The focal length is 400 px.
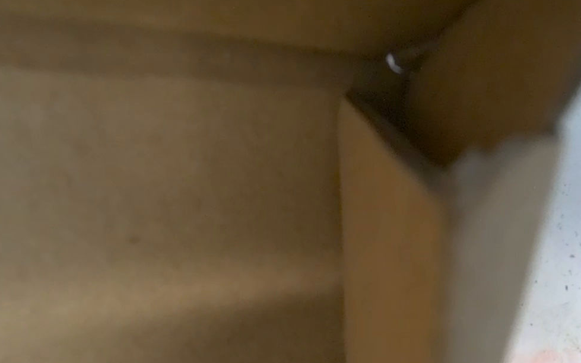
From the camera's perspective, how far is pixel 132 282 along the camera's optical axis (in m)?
0.097

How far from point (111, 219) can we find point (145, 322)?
0.024 m

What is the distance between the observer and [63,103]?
90 mm

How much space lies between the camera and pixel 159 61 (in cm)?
9.3

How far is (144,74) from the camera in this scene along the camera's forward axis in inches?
3.65

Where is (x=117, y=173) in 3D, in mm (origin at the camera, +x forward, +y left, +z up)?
(93, 35, 1)

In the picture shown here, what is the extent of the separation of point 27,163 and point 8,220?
0.037 feet

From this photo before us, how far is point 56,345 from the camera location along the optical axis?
9.3cm

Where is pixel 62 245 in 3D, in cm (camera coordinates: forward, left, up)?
(9.2, 4.7, -1.4)

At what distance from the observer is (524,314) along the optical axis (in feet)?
0.441

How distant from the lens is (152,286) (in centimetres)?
9.9

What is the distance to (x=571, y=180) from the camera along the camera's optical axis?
0.470ft

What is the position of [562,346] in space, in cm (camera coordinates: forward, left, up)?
(13.6, -10.7, -6.0)

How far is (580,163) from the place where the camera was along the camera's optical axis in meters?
0.145
